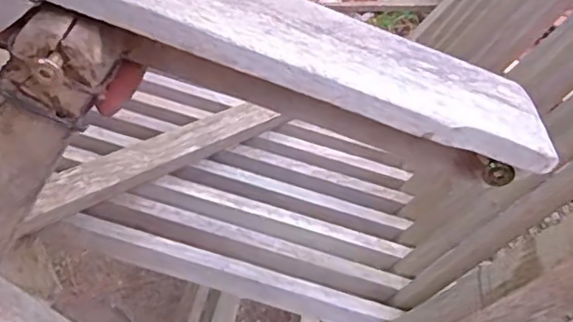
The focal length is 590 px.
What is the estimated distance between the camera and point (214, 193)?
0.503 meters

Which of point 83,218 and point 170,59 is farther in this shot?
point 83,218

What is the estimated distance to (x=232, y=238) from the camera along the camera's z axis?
479mm

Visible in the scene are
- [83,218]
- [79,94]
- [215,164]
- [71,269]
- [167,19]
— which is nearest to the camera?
[167,19]

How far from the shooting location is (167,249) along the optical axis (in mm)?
461

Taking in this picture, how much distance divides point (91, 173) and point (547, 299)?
32.8 centimetres

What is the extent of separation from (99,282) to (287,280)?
22.00 inches

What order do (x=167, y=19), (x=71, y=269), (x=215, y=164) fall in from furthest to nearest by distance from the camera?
(x=71, y=269), (x=215, y=164), (x=167, y=19)

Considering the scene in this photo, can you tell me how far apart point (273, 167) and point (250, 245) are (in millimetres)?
89

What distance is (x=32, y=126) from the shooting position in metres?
0.236

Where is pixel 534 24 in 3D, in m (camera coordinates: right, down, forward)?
(0.217, -0.120, 0.497)

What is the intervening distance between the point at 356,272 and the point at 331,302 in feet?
0.119

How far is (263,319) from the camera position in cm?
91.5

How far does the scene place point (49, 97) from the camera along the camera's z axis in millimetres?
224

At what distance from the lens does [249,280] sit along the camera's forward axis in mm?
460

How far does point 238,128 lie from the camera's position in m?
0.526

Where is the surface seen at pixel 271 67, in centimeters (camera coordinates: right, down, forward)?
(-0.5, -3.3, 20.1)

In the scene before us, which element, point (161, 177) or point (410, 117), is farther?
point (161, 177)

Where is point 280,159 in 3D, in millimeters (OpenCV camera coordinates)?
(-6, -3, 549)

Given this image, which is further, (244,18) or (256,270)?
(256,270)

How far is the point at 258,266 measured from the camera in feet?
1.523

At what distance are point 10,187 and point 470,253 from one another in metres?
0.301

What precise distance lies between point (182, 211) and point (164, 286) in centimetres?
48.0
